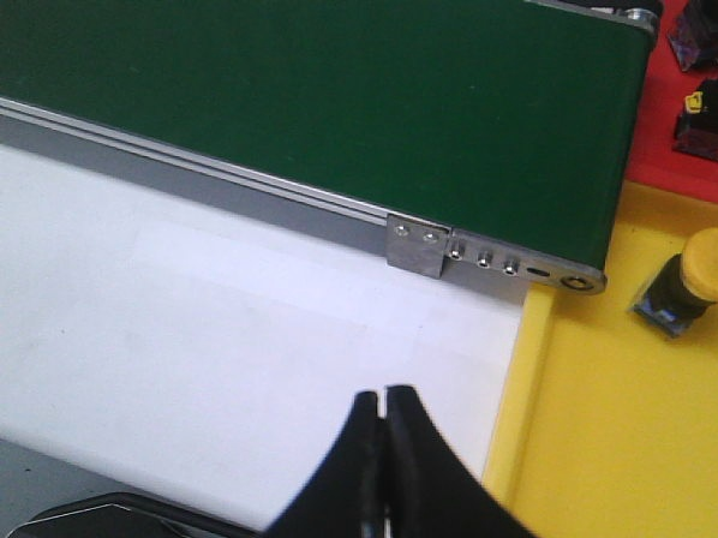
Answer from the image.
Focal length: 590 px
does the gripper need to shift right to line up with the yellow tray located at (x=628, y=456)
yes
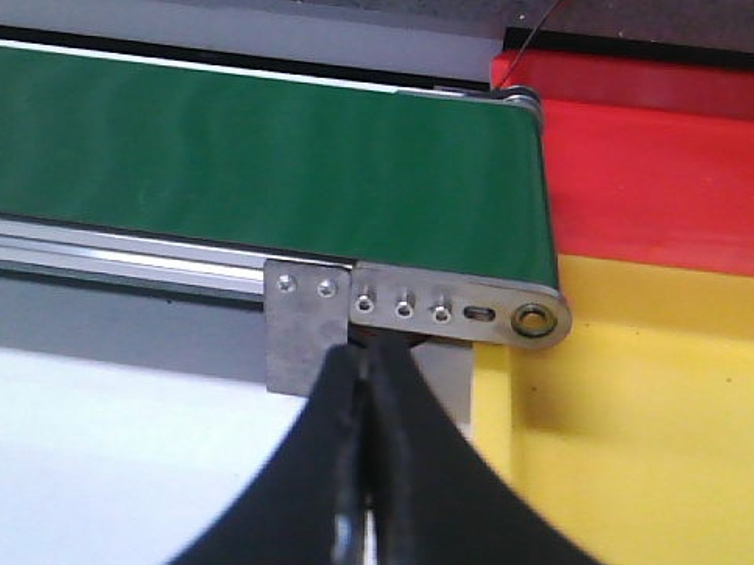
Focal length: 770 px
does the gripper need to shift right to line up with the yellow tray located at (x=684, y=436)
yes
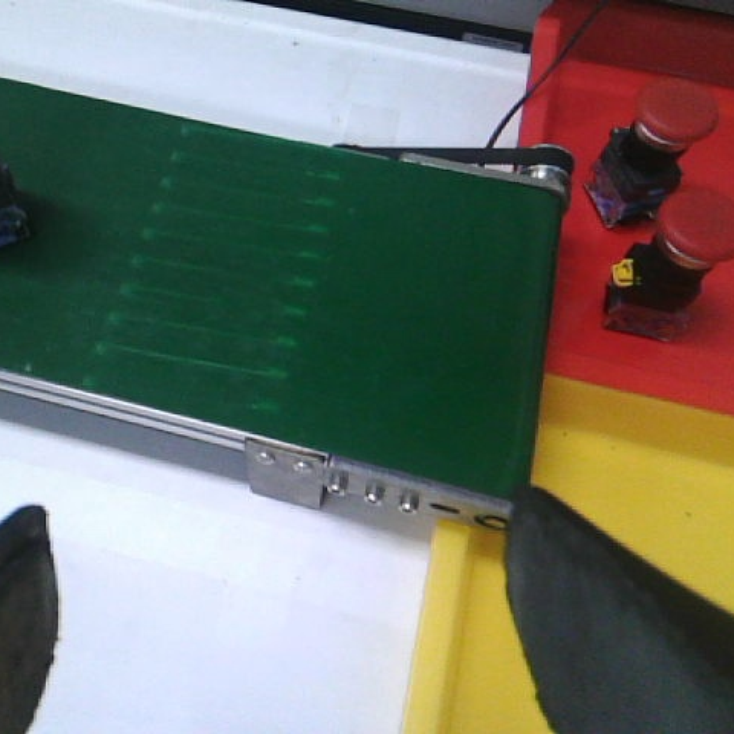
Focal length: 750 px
does the gripper need to shift right to line up with the green conveyor belt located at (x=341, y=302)
yes
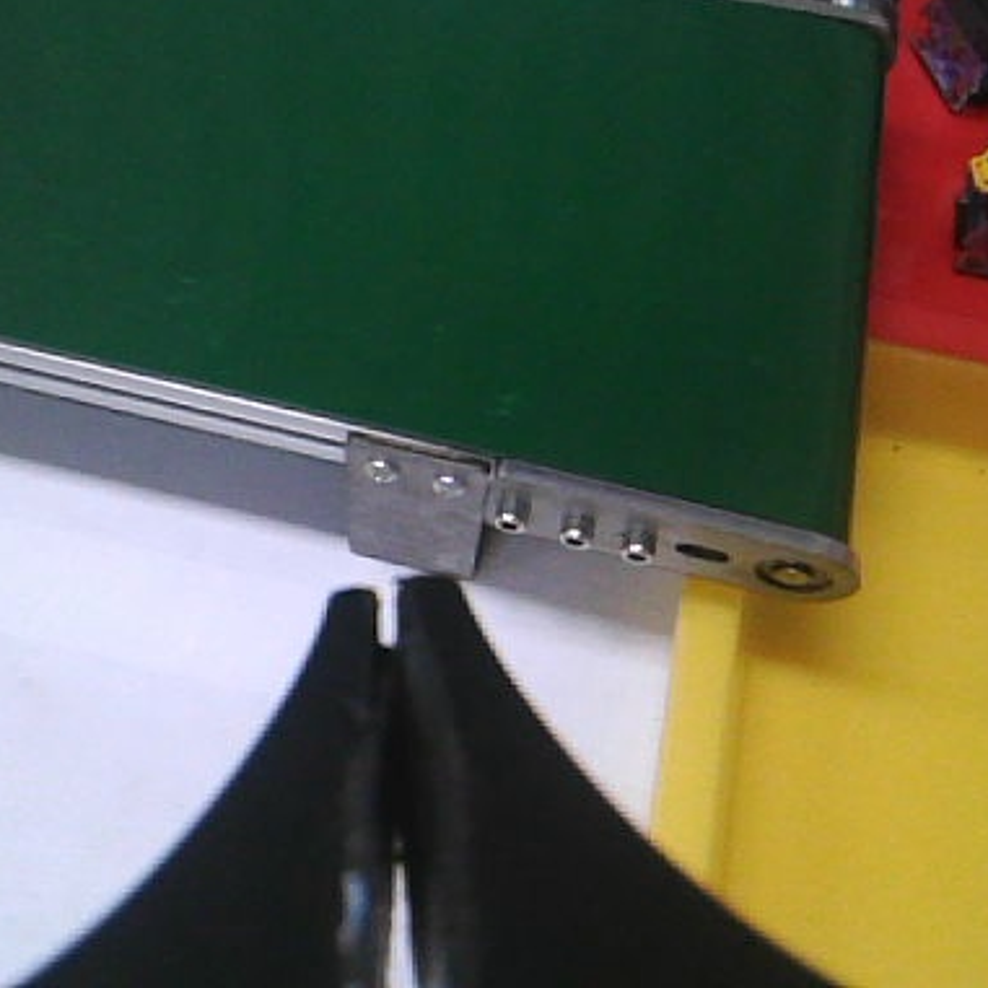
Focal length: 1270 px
does the gripper need to shift right to line up with the yellow tray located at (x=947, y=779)
yes
